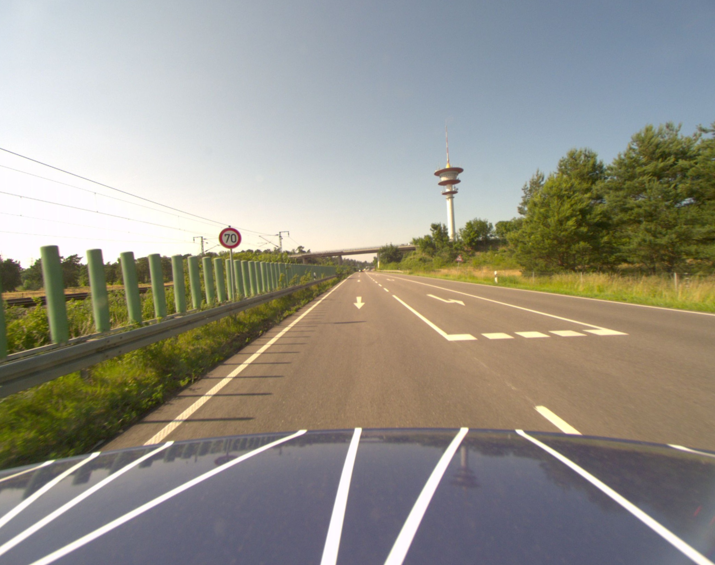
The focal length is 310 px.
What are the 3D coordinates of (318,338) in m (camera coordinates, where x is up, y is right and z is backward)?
(-1.35, -0.96, -7.64)

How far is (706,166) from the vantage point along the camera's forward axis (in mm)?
18194

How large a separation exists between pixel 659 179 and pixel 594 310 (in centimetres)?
2010

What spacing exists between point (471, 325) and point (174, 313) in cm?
731

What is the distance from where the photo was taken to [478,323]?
9043 millimetres

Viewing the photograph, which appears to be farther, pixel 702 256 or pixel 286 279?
pixel 702 256

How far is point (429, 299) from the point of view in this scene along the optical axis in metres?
15.5

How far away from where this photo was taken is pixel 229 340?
7.55 metres

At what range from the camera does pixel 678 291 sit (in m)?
12.1

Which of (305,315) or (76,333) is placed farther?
(305,315)

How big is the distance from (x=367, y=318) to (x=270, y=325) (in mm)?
3011

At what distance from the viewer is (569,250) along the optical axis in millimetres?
23339

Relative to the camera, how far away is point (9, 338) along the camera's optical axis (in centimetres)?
530

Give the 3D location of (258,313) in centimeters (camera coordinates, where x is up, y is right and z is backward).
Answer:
(-107, -350, -1113)

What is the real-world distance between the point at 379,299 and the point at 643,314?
10.2m

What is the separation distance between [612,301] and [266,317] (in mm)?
13001

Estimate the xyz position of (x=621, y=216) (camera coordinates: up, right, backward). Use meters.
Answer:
(4.64, 18.56, -21.94)

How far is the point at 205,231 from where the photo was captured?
8.53m

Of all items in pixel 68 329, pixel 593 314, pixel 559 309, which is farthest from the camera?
pixel 559 309

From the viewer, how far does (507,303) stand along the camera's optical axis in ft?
44.1

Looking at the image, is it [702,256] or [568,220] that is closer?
[702,256]

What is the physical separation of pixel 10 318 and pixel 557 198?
29.6 m

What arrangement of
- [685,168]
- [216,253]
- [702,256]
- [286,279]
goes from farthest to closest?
1. [685,168]
2. [702,256]
3. [286,279]
4. [216,253]
